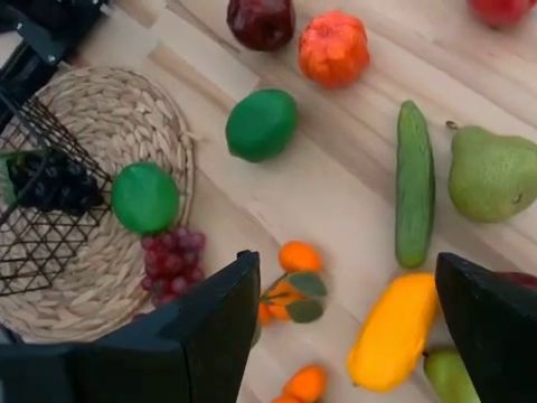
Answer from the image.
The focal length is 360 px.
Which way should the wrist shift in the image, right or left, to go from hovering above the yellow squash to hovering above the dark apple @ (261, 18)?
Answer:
Left
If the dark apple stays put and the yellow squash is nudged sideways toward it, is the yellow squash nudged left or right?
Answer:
Left
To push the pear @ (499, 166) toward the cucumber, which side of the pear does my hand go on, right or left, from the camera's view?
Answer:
Right
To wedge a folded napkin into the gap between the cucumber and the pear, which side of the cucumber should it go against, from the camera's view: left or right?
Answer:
Right
